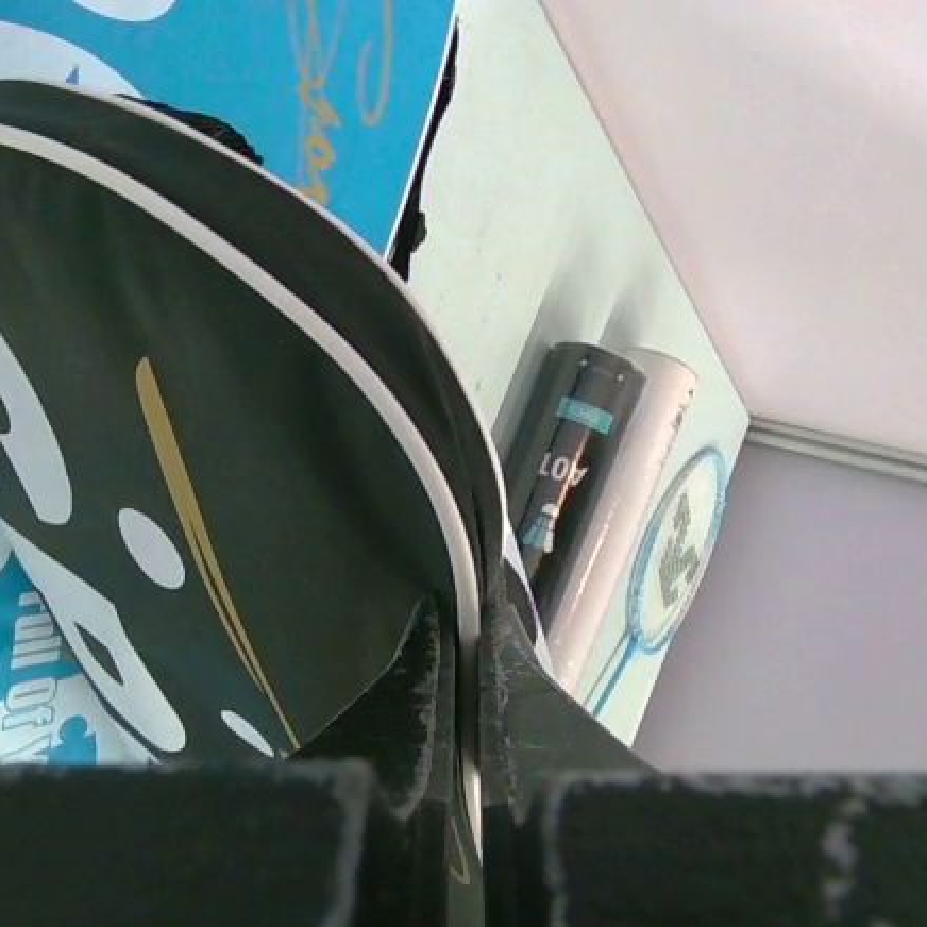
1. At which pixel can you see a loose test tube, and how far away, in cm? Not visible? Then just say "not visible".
not visible
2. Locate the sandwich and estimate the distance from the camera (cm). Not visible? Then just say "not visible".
not visible
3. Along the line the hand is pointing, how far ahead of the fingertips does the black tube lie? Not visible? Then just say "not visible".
29.2 cm
